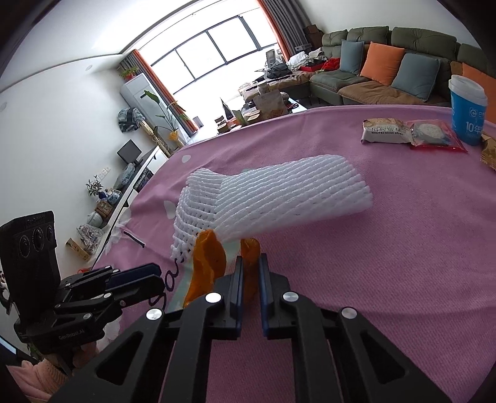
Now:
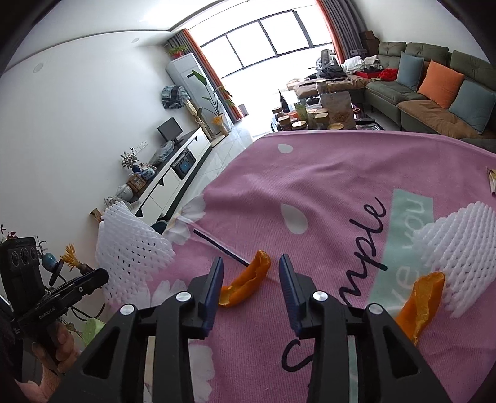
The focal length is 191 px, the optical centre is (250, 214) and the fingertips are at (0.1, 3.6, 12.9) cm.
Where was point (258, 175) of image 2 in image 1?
[162, 184]
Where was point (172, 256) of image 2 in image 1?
[109, 250]
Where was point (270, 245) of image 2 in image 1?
[155, 230]
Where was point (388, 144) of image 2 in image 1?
[258, 133]
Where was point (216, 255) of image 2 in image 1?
[132, 244]
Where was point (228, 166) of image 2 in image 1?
[150, 181]
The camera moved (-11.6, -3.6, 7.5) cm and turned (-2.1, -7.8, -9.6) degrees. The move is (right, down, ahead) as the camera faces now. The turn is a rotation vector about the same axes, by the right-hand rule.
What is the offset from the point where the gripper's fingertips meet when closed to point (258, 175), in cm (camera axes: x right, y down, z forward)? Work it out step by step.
In image 1: (162, 184)
Lens distortion: too large to triangulate
Depth by eye ≈ 26.8 cm
Right of the camera = (x - centre x) * depth / focal length = (258 - 250) * 26.8 / 191 = 1.1 cm
Down from the camera = (y - centre y) * depth / focal length = (175 - 214) * 26.8 / 191 = -5.5 cm
From the fingertips = (right, down, depth) - fingertips = (1.1, -5.5, 26.8) - (0.1, 3.6, 12.9) = (1.0, -9.1, 13.9) cm
Would the fingertips close on that exact spot? no
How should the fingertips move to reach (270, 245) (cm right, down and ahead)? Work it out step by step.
In image 1: (155, 230)
Lens distortion: too large to triangulate
Depth by eye ≈ 17.8 cm
Right of the camera = (x - centre x) * depth / focal length = (270 - 250) * 17.8 / 191 = 1.9 cm
Down from the camera = (y - centre y) * depth / focal length = (245 - 214) * 17.8 / 191 = 2.9 cm
From the fingertips = (right, down, depth) - fingertips = (1.9, 2.9, 17.8) - (0.1, 3.6, 12.9) = (1.8, -0.7, 4.9) cm
Would the fingertips close on that exact spot? no
